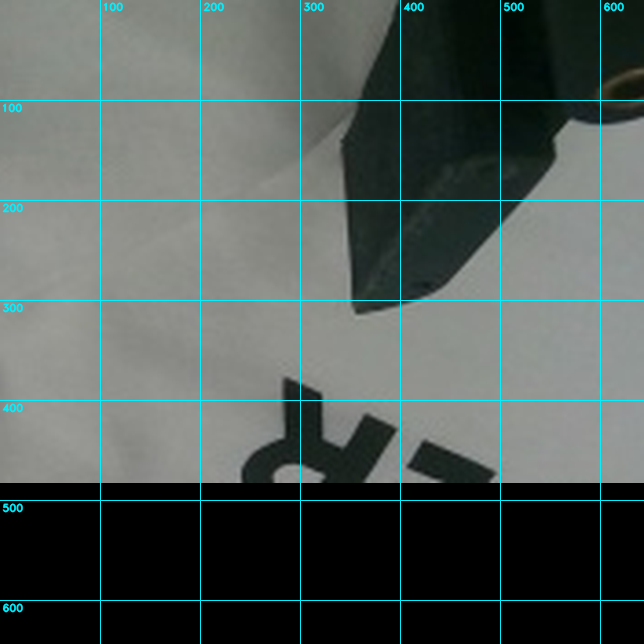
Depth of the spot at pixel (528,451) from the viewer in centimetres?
13.7

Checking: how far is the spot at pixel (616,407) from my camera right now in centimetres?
13.4

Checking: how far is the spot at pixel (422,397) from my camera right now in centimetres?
13.0

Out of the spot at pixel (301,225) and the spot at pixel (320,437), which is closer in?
spot at pixel (301,225)

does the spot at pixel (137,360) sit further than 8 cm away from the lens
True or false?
true

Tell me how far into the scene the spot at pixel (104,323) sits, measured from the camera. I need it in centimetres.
11.6

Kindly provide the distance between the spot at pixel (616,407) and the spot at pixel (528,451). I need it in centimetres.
1.5

